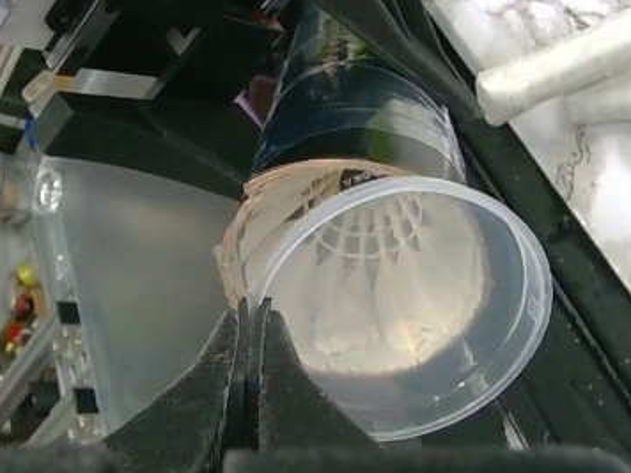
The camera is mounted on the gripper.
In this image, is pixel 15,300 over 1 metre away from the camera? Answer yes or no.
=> yes
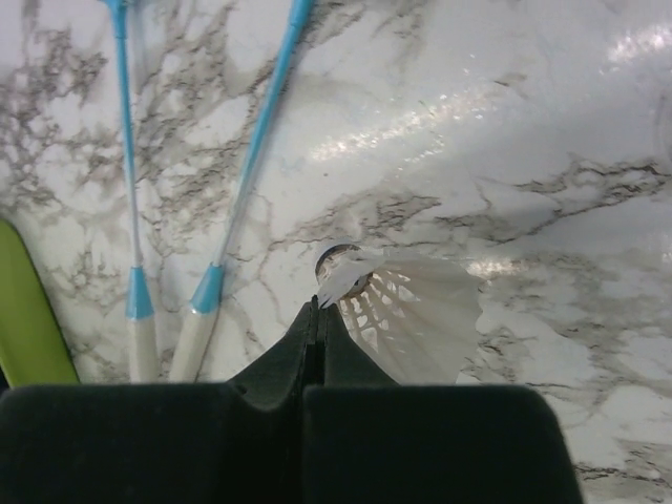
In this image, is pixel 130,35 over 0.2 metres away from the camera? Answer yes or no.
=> yes
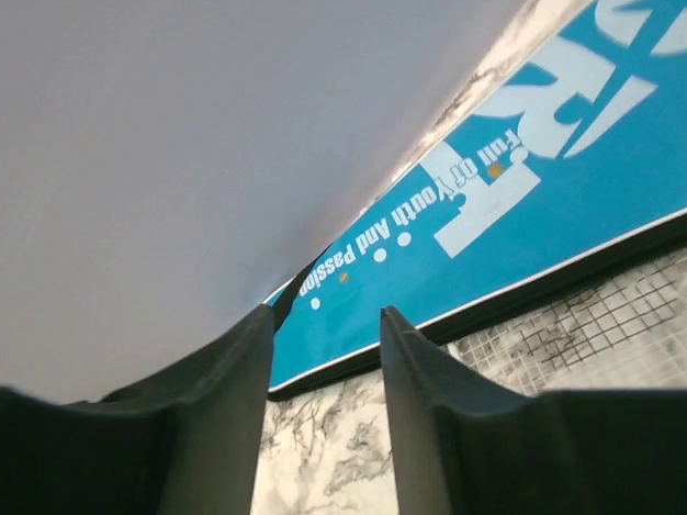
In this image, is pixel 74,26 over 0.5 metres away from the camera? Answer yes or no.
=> no
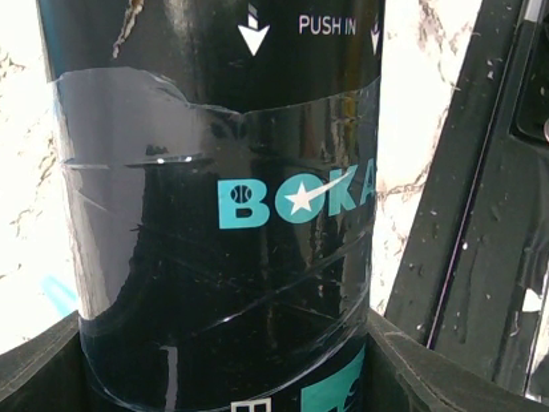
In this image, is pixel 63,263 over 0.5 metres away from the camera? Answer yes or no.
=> no
